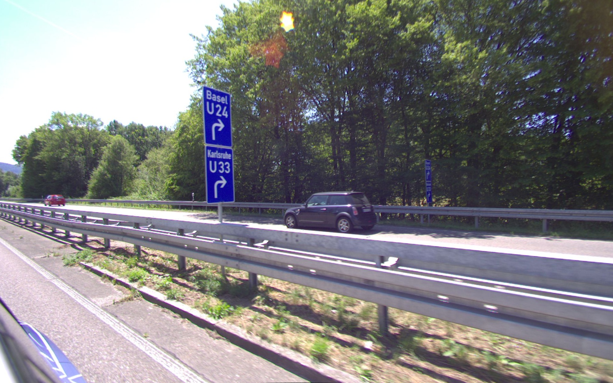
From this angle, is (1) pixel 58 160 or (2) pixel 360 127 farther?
(1) pixel 58 160

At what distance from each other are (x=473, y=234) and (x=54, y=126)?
231 ft

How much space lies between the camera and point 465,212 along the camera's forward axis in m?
11.8

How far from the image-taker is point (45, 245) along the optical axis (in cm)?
954

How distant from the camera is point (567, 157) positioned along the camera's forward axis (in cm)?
1426

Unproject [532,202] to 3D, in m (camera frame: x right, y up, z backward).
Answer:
(12.72, -0.67, -17.55)

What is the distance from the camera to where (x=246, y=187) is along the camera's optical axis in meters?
26.8

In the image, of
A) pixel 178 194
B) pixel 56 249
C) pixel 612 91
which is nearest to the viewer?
pixel 56 249

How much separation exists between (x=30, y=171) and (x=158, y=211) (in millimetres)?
63890

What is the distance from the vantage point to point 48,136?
207 feet

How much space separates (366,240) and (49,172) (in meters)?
75.0

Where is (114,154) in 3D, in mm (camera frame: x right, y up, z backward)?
(-29321, 5380, -49798)

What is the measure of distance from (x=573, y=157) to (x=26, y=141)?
99342 millimetres

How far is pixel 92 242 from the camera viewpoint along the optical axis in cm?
965

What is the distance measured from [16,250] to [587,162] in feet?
73.1

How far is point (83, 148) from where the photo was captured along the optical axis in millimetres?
70024

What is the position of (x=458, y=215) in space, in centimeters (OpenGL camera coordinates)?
(588, -90, -1196)

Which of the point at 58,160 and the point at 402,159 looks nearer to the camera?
the point at 402,159

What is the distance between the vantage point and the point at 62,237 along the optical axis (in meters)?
11.0

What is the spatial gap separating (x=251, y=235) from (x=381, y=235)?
175 inches

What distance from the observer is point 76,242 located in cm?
995

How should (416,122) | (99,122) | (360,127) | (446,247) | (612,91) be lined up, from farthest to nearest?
(99,122) → (360,127) → (416,122) → (612,91) → (446,247)

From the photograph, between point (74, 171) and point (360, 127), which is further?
point (74, 171)
